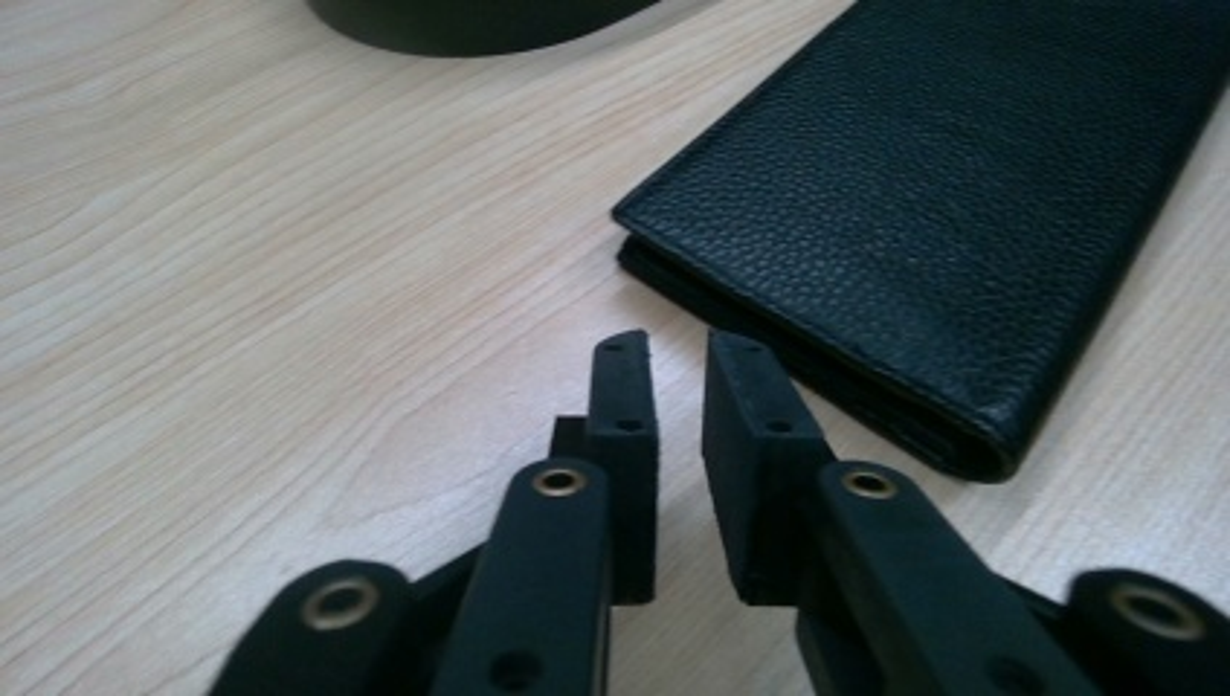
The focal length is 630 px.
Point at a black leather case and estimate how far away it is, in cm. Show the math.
Position in the image: (897, 218)
Opposite edges: (786, 67), (1129, 261)
Apparent size = √((1129 − 786)² + (261 − 67)²) = 394 px
Physical size ≈ 9.4 cm
Depth = focal length × physical size ÷ apparent size = 630 × 9.4 ÷ 394 = 15.0 cm
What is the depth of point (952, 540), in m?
0.061
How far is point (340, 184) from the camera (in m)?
0.176
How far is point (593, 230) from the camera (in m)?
0.164
